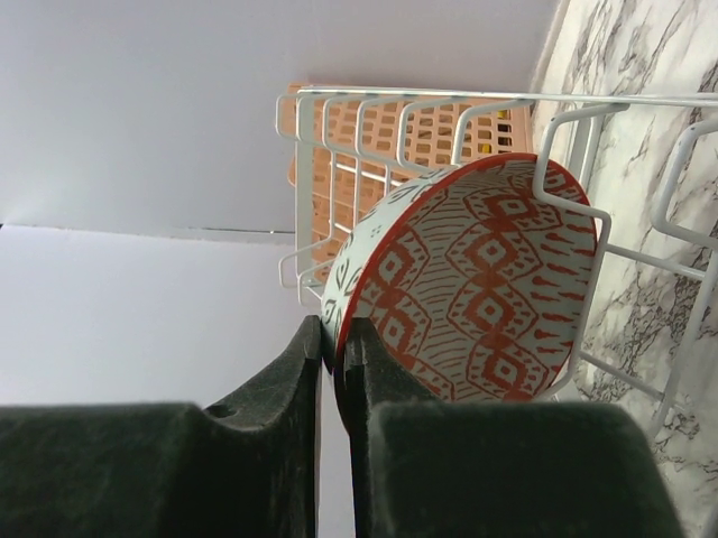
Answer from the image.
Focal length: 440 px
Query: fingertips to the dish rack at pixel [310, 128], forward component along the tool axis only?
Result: The dish rack at pixel [310, 128]: 22.5 cm.
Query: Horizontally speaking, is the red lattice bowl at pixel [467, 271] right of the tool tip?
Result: Yes
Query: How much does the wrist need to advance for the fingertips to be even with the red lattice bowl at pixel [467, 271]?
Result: About 3.5 cm, forward only.
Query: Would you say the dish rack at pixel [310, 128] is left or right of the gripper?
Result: I'm going with left.
